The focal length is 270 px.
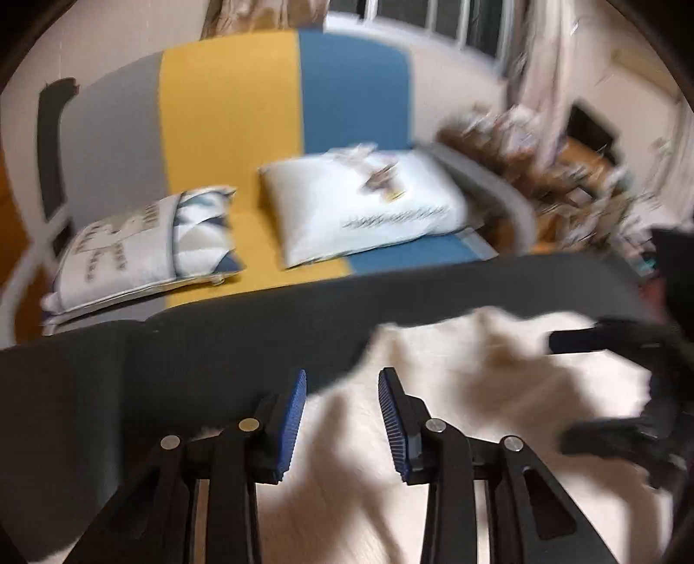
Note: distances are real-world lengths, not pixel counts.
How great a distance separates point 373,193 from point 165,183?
0.555m

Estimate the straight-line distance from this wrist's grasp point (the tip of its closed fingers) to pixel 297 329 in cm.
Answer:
8.4

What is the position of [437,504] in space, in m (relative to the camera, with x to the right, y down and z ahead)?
(0.023, 0.047, 0.047)

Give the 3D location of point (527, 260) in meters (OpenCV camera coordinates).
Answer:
(0.267, -0.061, 0.313)

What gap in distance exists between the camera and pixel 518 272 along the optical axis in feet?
0.945

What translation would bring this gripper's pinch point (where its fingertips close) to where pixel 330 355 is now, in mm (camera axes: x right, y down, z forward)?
(-8, 3, 62)

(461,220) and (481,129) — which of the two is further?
(481,129)

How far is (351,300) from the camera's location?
23.1 cm

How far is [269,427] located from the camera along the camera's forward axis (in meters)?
0.077

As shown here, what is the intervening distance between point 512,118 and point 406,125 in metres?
0.714

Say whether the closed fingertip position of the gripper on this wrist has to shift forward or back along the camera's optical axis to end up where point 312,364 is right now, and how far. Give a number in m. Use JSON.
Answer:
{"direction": "forward", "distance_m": 0.056}

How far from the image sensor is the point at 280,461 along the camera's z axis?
0.220ft

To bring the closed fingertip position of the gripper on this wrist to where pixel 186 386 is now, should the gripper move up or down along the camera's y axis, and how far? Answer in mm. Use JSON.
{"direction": "down", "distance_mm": 26}

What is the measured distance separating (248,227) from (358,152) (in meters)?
0.350

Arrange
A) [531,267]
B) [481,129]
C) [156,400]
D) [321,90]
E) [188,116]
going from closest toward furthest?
[156,400] < [531,267] < [188,116] < [321,90] < [481,129]

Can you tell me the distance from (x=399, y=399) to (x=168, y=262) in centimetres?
48.7

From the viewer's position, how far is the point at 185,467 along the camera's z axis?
5.7 cm

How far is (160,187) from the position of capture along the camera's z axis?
0.555 meters

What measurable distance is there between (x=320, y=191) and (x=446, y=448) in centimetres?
57.6

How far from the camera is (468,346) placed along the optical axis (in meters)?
0.188

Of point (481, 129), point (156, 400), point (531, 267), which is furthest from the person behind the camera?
point (481, 129)

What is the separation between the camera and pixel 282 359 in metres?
0.187

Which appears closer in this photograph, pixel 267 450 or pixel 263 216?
pixel 267 450

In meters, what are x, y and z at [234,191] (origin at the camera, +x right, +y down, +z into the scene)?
(-0.293, -0.304, 0.643)

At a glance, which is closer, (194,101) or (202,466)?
(202,466)

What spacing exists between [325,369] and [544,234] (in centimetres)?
137.6

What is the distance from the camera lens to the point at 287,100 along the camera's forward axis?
556mm
